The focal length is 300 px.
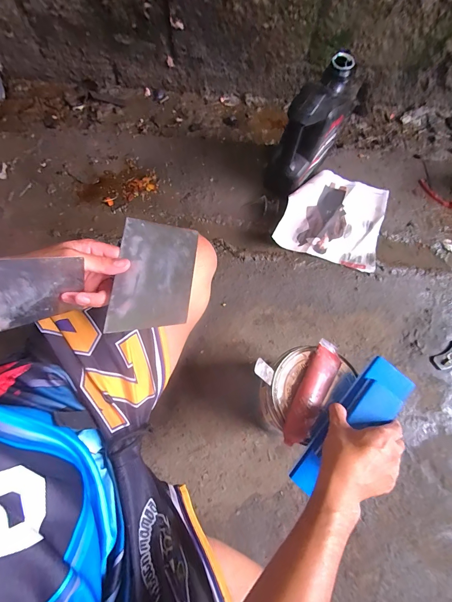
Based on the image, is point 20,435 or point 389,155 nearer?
point 20,435

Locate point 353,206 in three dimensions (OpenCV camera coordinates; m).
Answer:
(0.354, -0.262, 0.823)

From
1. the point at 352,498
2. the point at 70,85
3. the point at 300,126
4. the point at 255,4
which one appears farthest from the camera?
the point at 70,85

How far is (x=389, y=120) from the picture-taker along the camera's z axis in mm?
964

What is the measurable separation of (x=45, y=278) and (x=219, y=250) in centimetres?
52.2

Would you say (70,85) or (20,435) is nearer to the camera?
(20,435)

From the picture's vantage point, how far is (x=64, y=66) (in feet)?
3.006

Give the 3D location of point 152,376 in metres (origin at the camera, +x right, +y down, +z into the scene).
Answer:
(-0.112, 0.115, 0.448)

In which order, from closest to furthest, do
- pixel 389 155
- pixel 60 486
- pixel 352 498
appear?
pixel 60 486 < pixel 352 498 < pixel 389 155

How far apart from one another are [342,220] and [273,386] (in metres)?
0.539

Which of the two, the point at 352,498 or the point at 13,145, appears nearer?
the point at 352,498

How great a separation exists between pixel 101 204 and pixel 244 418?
68.1cm

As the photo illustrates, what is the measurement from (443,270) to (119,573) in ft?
2.995

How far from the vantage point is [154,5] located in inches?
29.59

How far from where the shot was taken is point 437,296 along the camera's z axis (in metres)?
0.765

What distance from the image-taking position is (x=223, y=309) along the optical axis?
0.750 m

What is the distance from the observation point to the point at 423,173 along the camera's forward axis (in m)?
0.864

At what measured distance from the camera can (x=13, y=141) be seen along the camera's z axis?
878mm

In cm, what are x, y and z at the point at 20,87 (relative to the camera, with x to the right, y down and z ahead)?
(-67.4, -70.1, 97.1)

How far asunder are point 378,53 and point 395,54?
0.053 meters

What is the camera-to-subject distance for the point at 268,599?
0.885ft

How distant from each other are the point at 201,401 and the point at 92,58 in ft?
3.448

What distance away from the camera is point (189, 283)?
337 millimetres
